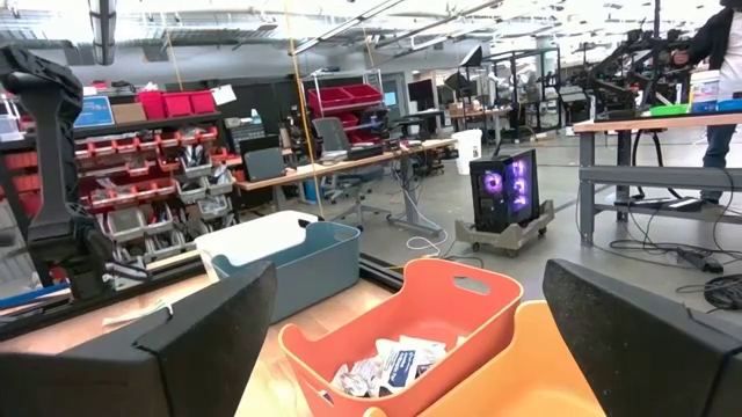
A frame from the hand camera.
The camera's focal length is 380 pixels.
I need to move sideways to line up with the orange bin @ (438, 312), and the move is 0.07 meters right.
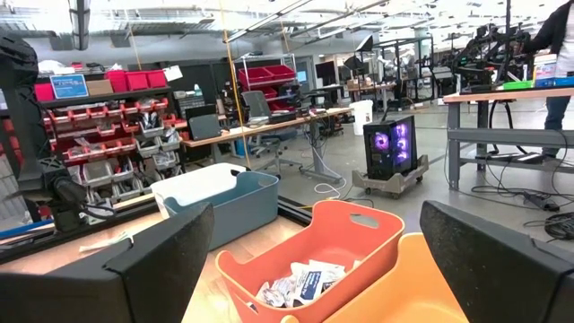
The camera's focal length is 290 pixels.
I need to move sideways to line up with the teal bin @ (244, 205), and the move is 0.09 meters left.
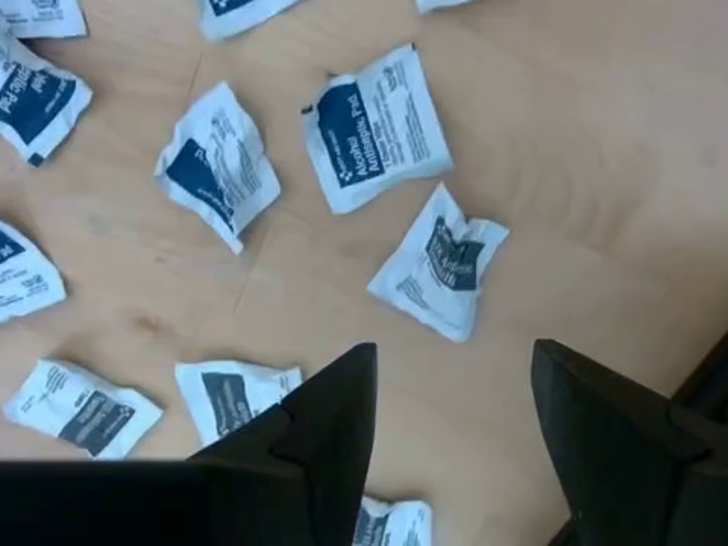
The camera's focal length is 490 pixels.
I need to move sideways to line up with the white packet @ (370, 123), and the move is 0.02 meters left.
